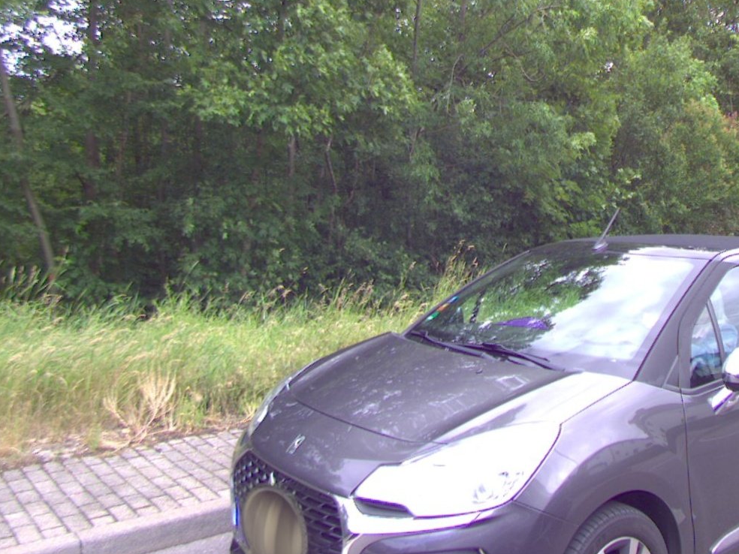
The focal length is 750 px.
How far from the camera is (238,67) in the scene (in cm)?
1104

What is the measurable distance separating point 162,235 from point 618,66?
1035 centimetres

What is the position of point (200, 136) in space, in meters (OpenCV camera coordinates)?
(-2.79, -2.26, 12.68)

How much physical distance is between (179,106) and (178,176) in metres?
1.44

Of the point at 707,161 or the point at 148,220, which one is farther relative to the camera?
the point at 707,161

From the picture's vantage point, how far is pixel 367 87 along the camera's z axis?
10.8 m

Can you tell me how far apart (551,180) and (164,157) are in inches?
266

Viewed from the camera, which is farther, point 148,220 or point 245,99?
point 148,220

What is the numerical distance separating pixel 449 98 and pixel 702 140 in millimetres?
6147

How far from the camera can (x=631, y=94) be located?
626 inches

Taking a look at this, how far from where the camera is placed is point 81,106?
36.6ft

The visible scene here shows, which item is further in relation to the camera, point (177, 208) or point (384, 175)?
point (384, 175)

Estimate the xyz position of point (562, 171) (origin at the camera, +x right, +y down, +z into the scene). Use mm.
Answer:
(3859, -2019, 14507)

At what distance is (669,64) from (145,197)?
1155cm

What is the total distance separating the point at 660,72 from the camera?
52.9ft

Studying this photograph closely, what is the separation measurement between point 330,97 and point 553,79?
766cm

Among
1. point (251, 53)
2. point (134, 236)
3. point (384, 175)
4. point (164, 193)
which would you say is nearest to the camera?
point (251, 53)

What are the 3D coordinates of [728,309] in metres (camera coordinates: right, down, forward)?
(2.03, 0.18, 4.05)

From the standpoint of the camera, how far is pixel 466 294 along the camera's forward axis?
12.3 feet

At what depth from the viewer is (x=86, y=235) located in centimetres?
1218

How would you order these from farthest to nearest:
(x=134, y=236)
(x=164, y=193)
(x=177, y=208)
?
1. (x=164, y=193)
2. (x=177, y=208)
3. (x=134, y=236)

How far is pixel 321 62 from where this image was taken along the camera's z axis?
1007 centimetres

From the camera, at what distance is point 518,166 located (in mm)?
14123
